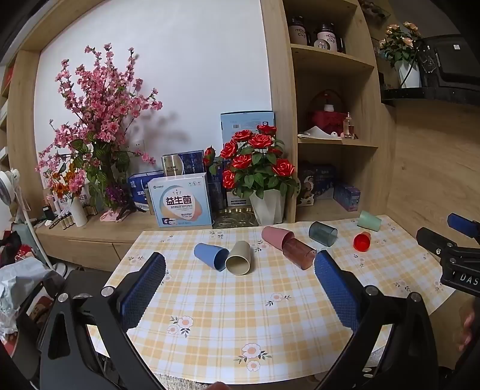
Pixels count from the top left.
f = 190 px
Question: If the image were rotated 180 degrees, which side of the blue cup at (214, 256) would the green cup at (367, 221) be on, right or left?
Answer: Left

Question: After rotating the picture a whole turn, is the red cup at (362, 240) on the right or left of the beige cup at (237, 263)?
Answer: Right

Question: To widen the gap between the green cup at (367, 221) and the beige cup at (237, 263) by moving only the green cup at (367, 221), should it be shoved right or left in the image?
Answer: Right

